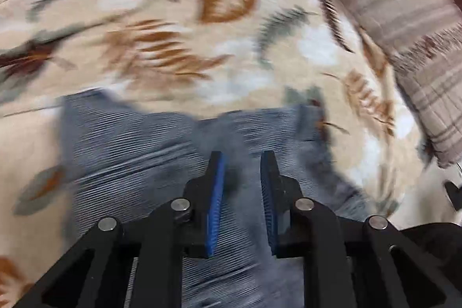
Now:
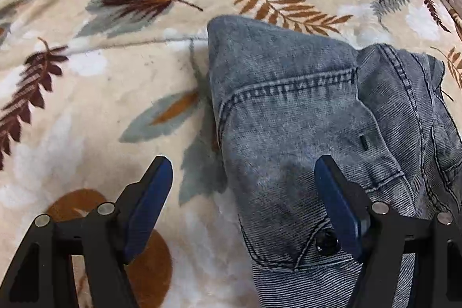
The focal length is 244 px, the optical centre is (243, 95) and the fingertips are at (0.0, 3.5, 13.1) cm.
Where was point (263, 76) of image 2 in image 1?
[97, 165]
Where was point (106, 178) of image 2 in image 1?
[11, 247]
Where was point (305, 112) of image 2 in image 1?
[137, 196]
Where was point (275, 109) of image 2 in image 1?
[110, 195]
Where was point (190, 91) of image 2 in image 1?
[60, 164]
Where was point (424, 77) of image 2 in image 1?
[285, 135]
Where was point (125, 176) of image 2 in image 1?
[25, 246]
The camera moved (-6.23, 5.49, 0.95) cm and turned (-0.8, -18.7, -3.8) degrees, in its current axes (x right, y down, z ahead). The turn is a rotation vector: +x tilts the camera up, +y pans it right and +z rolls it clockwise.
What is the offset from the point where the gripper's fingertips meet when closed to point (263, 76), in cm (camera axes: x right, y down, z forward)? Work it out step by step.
Same point in image 1: (97, 165)
Lens distortion: too large to triangulate
Depth by eye: about 14.9 cm
Right of the camera = (x - centre x) * depth / focal length = (263 - 243) * 14.9 / 244 = 1.2 cm
Down from the camera = (y - centre y) * depth / focal length = (76 - 95) * 14.9 / 244 = -1.2 cm
Offset = (right, down, depth) - fingertips = (1.2, -1.2, 14.9) - (0.0, 3.5, 13.1) = (1.2, -4.7, 1.8) cm
Between the fingers? no
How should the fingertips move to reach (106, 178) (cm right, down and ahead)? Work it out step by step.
Same point in image 1: (11, 247)
Lens distortion: too large to triangulate
Depth by eye: about 15.2 cm
Right of the camera: about -10.1 cm
Down from the camera: about 6.1 cm
Offset = (right, down, depth) - fingertips = (-10.1, 6.1, 15.2) - (0.0, 3.5, 13.1) = (-10.1, 2.6, 2.1) cm
Between the fingers? no
